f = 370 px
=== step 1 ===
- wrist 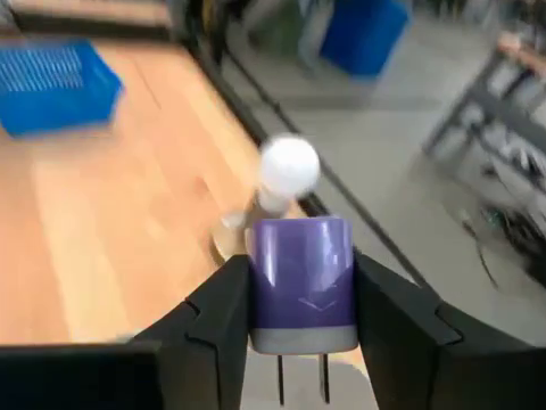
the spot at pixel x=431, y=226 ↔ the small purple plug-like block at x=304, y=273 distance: 2.28 m
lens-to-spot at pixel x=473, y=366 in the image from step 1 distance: 0.05 m
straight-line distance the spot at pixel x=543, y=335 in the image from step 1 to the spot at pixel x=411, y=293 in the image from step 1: 2.23 m
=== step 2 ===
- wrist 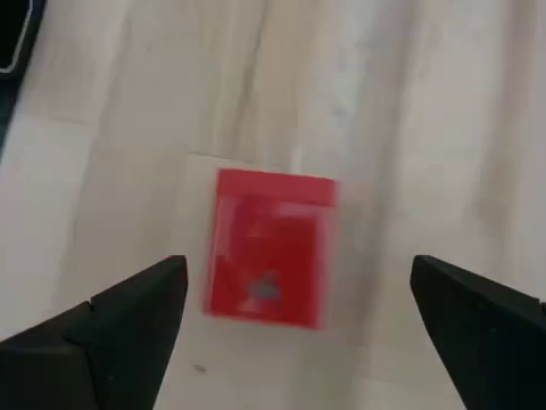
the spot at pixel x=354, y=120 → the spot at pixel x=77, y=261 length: 0.14 m
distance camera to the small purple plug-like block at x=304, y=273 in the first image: 0.09 m
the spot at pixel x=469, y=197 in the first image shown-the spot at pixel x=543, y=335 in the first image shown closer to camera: the spot at pixel x=543, y=335 in the first image shown
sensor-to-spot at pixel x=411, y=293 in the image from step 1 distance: 0.08 m
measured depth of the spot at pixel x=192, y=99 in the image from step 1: 0.62 m
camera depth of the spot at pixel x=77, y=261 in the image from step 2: 0.16 m
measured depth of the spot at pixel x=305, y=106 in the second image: 0.17 m
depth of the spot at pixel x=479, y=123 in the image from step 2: 0.17 m
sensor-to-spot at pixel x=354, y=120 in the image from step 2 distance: 0.17 m
